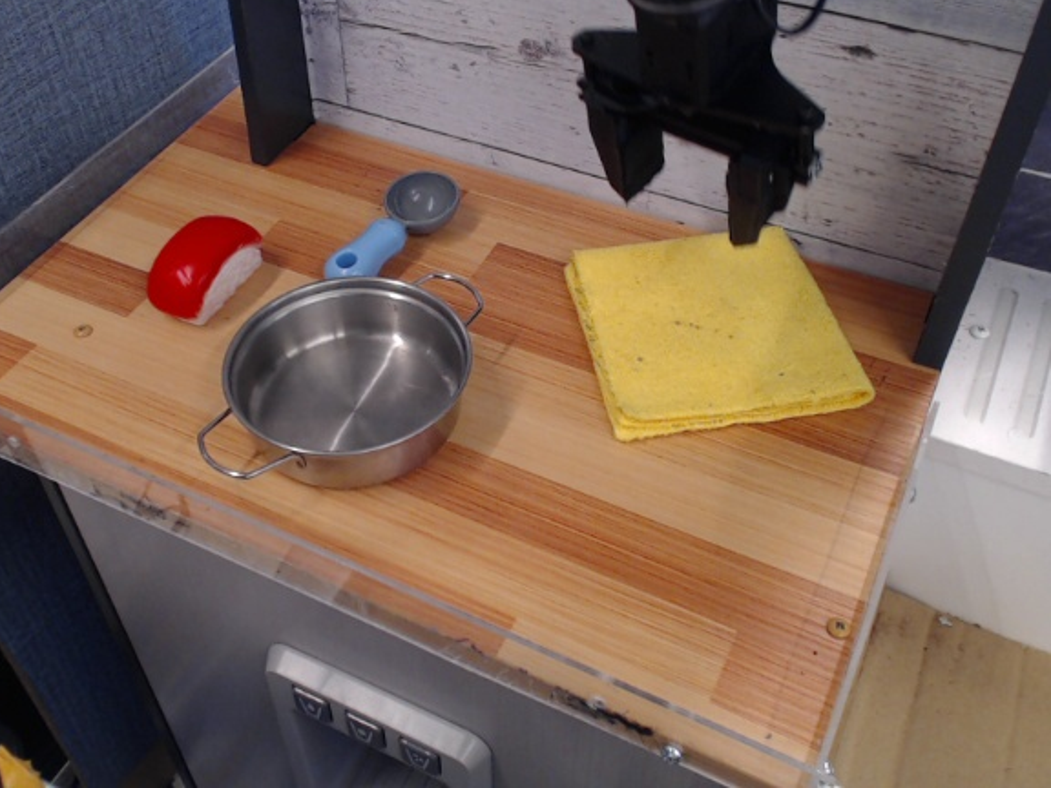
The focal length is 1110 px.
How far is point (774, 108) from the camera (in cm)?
37.7
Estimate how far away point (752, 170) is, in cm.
38.6
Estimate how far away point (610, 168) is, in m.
0.447
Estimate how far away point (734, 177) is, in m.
0.395
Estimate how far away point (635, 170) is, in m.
0.450
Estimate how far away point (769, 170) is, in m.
0.385
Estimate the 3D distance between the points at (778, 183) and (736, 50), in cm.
5.0
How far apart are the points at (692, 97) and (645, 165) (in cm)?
7.1
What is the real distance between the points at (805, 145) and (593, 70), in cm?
9.1
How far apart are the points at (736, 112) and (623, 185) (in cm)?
7.8
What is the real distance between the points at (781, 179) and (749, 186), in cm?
1.2
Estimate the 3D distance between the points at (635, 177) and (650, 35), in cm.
8.5
